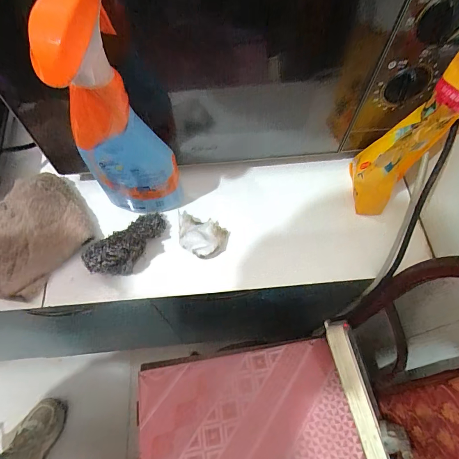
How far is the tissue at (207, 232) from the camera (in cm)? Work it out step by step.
Edges: (178, 234), (228, 234)
Real size ≈ 6.5 cm
Size in pixels = 228 - 178 = 50 px
Focal length ≈ 330 px
Distance from the camera = focal length · real size / size in pixels = 330 · 6.5 / 50 = 42.9 cm
